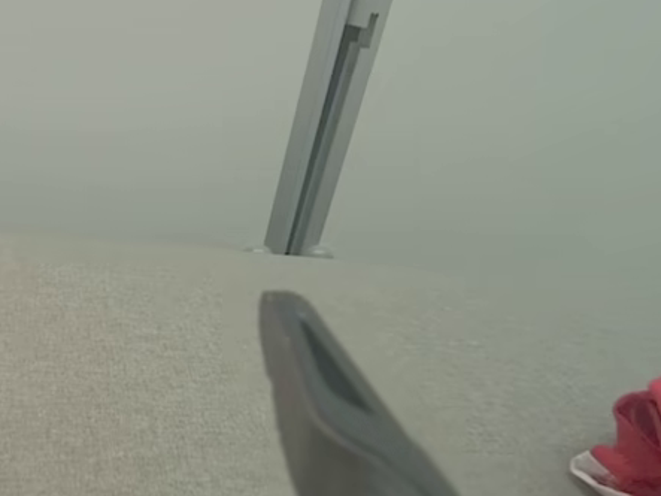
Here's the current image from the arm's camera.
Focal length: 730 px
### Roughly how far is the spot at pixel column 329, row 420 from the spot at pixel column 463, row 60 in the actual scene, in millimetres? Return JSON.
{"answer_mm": 775}

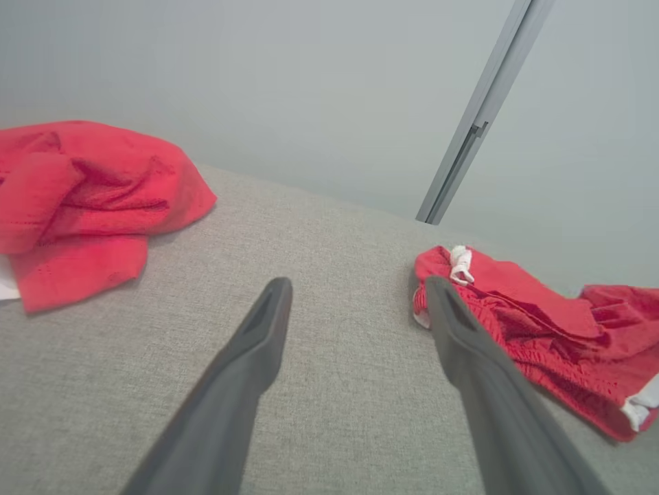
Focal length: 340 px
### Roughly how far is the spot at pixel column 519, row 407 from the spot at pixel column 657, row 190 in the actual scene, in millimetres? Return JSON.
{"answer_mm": 1063}

